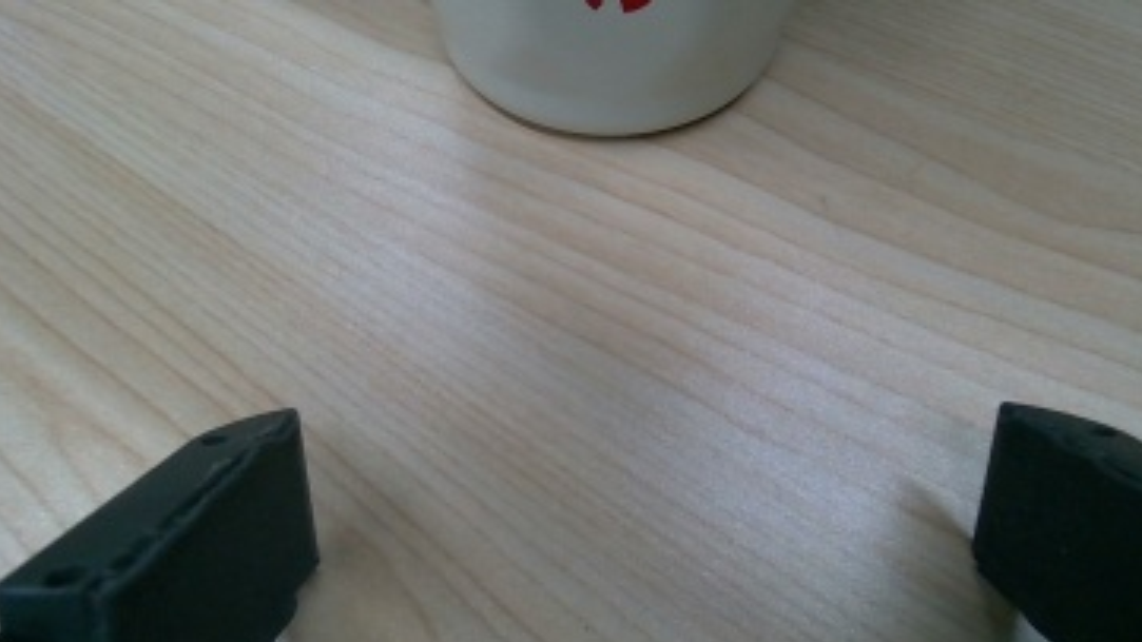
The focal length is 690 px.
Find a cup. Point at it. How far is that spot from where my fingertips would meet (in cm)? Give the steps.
Where the fingertips would meet: pixel (638, 419), depth: about 11.2 cm
Cup: pixel (602, 67), depth: about 11.9 cm
Ahead = object depth - fingertip depth = 11.9 - 11.2 = 0.7 cm
Right of the fingertips: about -0.6 cm
Down from the fingertips: about -6.1 cm
Total distance = sqrt(ahead^2 + right^2 + down^2) = sqrt(0.7^2 + (-0.6)^2 + (-6.1)^2) = 6.2 cm
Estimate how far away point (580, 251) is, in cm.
12.1
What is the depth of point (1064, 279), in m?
0.118
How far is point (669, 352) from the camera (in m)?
0.112
